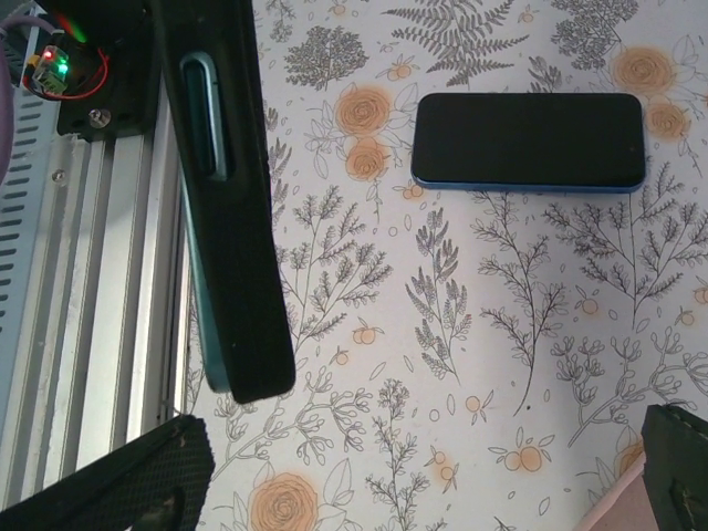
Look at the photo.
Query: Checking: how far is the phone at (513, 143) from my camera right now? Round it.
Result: 31 cm
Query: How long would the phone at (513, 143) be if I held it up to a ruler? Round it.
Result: 15 cm
